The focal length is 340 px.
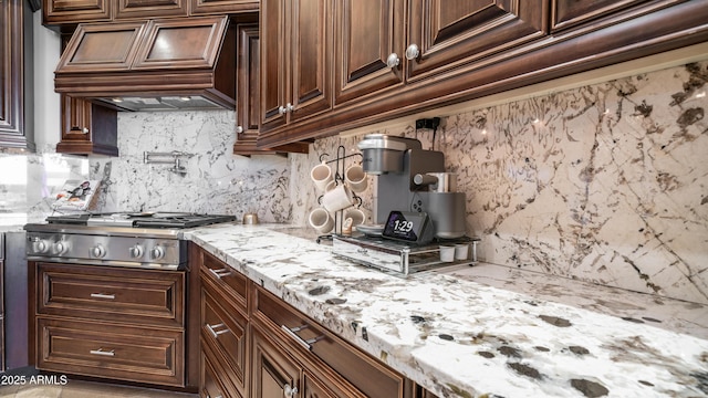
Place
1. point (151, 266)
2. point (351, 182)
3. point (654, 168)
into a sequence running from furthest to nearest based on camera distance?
point (151, 266) > point (351, 182) > point (654, 168)

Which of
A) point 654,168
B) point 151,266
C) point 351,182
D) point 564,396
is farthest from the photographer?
point 151,266

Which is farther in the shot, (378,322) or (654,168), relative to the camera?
(654,168)

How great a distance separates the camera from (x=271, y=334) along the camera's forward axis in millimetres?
962

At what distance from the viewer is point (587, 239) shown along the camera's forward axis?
84cm

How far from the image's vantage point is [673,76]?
70 cm

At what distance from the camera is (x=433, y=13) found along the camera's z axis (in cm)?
80

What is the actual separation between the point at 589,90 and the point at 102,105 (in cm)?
277

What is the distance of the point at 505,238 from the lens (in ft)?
3.34

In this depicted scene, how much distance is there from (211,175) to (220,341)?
1.40m

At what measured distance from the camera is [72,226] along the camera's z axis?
1.84m

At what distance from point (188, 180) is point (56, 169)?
0.92m

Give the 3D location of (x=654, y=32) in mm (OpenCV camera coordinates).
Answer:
(419, -232, 478)

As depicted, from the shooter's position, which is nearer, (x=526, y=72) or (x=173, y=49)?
(x=526, y=72)

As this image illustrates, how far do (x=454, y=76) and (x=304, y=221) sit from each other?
1.55 m

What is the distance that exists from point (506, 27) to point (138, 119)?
2676mm

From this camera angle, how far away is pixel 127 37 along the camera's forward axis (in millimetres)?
2066

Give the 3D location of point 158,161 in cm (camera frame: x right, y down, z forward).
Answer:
(-143, -27, 252)

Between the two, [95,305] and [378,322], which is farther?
[95,305]

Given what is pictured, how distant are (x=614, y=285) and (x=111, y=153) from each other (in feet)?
9.53

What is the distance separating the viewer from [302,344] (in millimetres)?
796

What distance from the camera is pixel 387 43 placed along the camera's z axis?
3.04ft

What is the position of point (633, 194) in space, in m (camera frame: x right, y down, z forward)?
(0.62, -0.01, 0.76)
